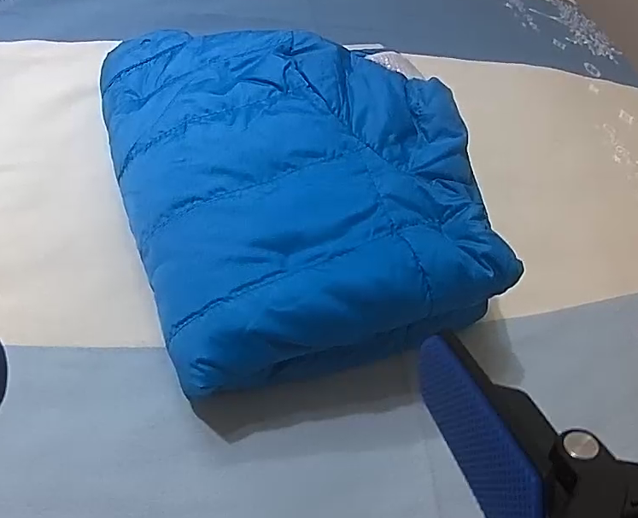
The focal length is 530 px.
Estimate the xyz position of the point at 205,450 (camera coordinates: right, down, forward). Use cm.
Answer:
(-6.6, 12.0, 30.6)

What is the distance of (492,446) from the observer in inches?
3.62

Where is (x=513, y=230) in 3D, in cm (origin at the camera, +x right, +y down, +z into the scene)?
(18.6, -2.2, 47.3)

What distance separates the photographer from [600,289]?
0.461m

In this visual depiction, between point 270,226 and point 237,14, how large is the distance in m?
0.369

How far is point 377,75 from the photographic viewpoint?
1.311ft

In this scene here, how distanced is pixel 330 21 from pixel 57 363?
50.5 cm

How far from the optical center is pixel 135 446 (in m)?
0.296

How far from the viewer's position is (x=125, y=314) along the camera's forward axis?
342 millimetres

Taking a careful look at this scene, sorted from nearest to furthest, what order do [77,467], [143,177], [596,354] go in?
[77,467] < [143,177] < [596,354]

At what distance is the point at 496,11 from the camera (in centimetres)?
74.3

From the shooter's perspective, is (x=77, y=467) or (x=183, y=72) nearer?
(x=77, y=467)

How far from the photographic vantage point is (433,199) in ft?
1.149

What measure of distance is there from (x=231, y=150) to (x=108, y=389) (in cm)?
18.1

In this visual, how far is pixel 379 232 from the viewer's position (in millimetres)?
328

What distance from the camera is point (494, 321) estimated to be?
41.3 centimetres

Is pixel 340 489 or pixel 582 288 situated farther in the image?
pixel 582 288

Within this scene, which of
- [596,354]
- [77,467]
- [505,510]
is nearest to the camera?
[505,510]

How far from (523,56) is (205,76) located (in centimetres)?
50.2

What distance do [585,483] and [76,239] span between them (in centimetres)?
37.2

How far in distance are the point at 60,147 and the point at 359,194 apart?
10.37 inches

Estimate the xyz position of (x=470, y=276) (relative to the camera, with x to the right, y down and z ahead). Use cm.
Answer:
(9.9, 1.3, 33.3)
